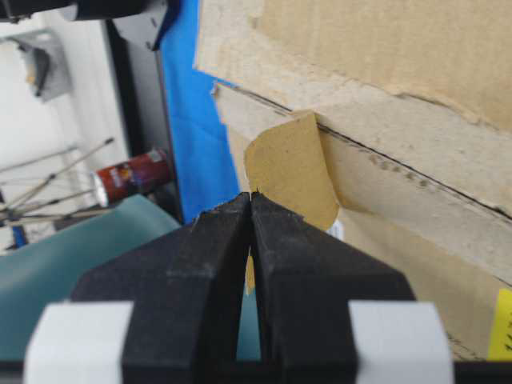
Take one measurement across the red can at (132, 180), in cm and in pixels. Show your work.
True span ≈ 4.8 cm
Opposite edges: (126, 161), (137, 192)
Span in pixels = √((137 - 126)² + (192 - 161)²) = 33 px
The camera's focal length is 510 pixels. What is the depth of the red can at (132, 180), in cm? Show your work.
Depth = focal length × true span / span in pixels = 510 × 4.8 / 33 = 74.2 cm
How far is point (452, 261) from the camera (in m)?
0.18
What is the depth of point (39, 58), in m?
3.63
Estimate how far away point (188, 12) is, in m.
0.51
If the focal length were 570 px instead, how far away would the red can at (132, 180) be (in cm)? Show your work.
Depth = focal length × true span / span in pixels = 570 × 4.8 / 33 = 82.9 cm
